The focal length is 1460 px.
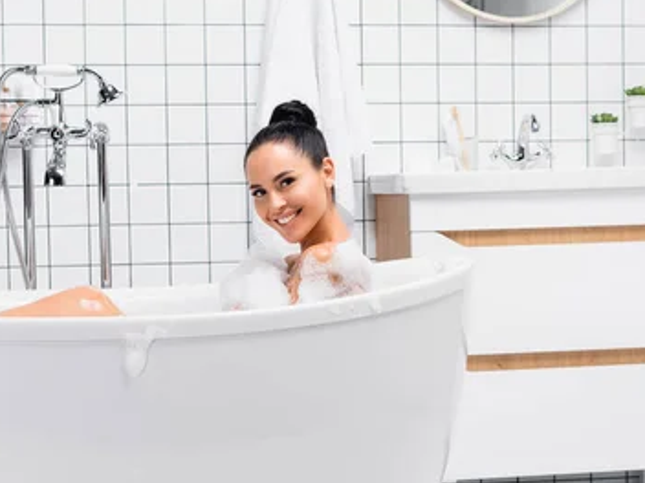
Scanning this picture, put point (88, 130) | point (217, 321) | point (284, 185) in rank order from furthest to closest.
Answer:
point (88, 130) → point (284, 185) → point (217, 321)

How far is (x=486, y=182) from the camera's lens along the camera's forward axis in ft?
10.9

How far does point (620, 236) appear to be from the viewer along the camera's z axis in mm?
3417

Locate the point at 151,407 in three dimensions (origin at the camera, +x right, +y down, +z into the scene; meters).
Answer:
(-0.27, 0.26, 2.30)

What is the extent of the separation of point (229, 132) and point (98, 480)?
1.56 metres

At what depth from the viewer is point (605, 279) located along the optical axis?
3406 mm

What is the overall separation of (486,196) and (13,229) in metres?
1.08

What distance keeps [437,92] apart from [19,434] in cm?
185

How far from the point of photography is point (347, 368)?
2397 mm

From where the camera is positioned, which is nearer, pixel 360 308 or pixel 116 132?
pixel 360 308

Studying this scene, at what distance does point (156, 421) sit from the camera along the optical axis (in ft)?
7.57

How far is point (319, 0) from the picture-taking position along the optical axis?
12.0 feet

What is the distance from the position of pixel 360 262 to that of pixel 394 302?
0.79 feet

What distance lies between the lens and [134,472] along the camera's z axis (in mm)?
2329

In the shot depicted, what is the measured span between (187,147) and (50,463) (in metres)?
1.53

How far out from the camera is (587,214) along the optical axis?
339 cm

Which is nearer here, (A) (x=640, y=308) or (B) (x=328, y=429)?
(B) (x=328, y=429)

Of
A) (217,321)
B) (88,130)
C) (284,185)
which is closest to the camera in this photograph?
(217,321)

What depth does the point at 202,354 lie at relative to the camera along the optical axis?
2291 millimetres

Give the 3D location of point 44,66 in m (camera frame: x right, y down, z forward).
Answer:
(-0.61, -0.38, 3.20)

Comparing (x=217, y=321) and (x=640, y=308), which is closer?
(x=217, y=321)

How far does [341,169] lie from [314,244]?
0.77m

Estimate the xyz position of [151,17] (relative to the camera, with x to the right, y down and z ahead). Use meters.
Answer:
(-0.43, -0.57, 3.70)
